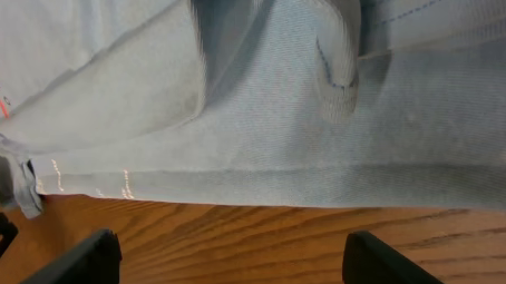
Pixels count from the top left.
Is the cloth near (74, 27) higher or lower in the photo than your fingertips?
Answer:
In the photo, the cloth near (74, 27) appears higher than the fingertips.
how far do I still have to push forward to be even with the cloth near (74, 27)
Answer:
157 millimetres more.
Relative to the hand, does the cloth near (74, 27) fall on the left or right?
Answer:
Left, judging by the image.
